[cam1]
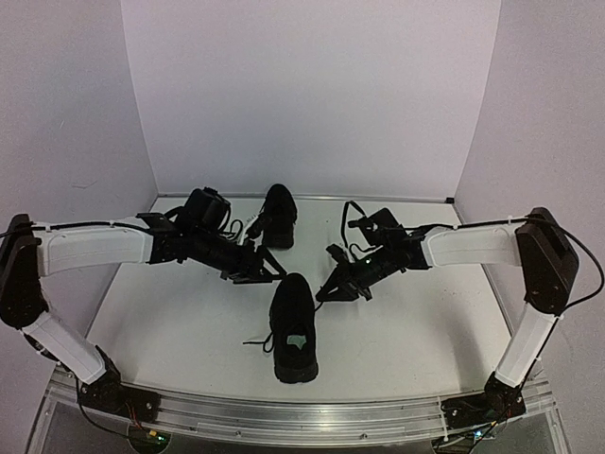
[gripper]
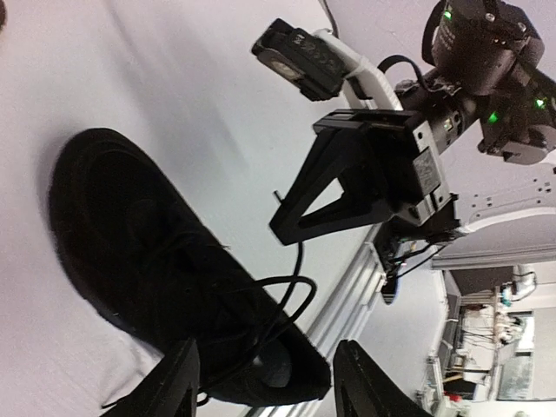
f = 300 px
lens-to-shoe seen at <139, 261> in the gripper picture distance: 0.17 m.
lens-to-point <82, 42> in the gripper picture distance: 0.21 m.
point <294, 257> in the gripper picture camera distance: 0.37 m.
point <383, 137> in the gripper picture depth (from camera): 0.17 m.
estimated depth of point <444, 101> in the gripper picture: 0.18 m.
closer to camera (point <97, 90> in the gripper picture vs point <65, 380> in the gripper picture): Point <65, 380> in the gripper picture.
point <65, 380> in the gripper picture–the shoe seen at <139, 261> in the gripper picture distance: 0.13 m.
